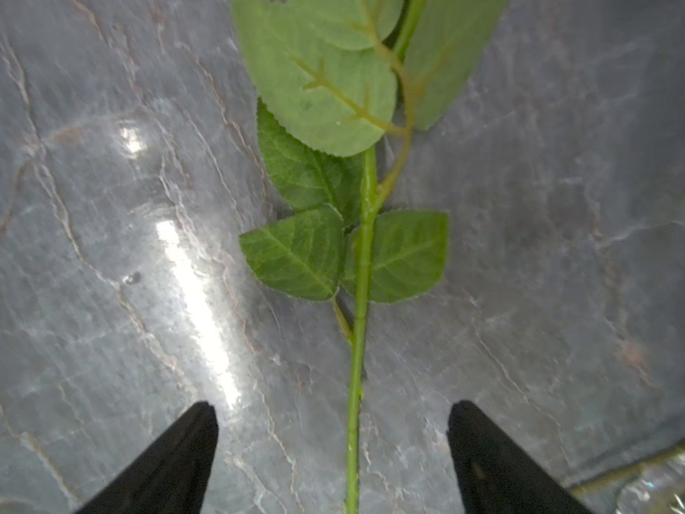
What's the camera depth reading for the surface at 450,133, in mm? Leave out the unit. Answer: 112
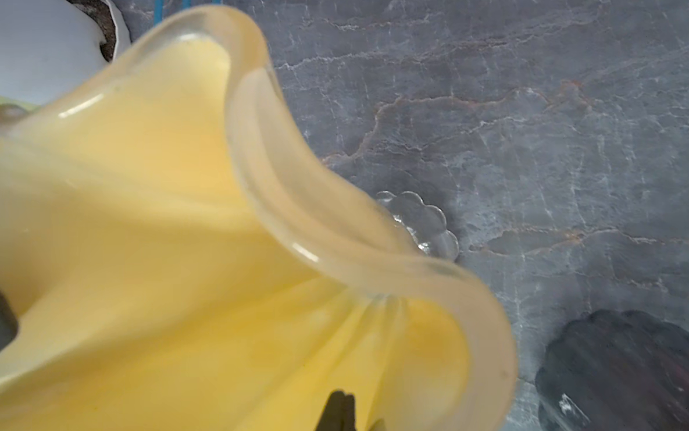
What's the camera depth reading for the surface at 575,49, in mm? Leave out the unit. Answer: 267
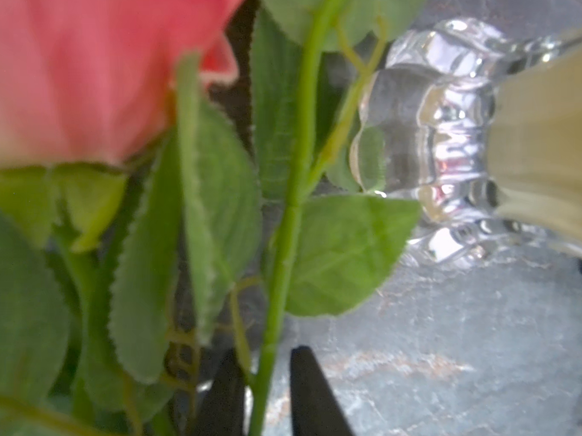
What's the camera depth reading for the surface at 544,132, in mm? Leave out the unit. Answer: 70
